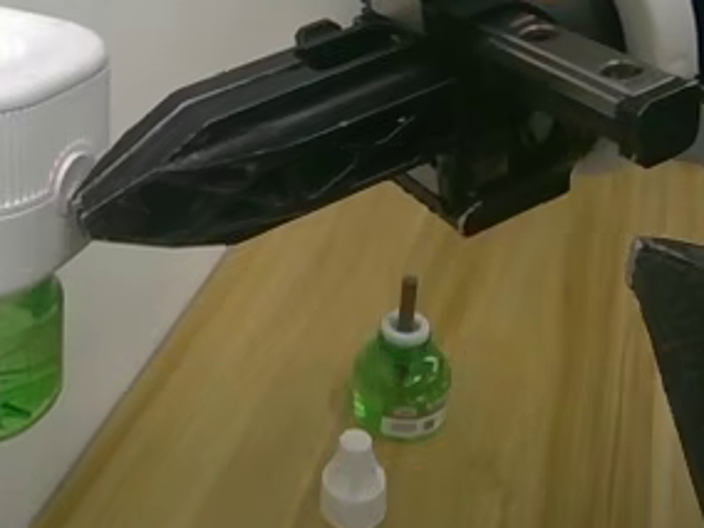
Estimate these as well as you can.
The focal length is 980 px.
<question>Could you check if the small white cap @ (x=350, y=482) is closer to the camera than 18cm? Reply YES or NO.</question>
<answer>NO</answer>
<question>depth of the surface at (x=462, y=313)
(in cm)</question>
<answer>51.9</answer>
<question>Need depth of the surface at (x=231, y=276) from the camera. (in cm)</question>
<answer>54.6</answer>
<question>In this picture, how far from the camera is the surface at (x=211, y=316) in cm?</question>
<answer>51.7</answer>
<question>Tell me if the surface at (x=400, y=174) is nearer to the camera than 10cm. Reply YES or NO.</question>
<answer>NO</answer>
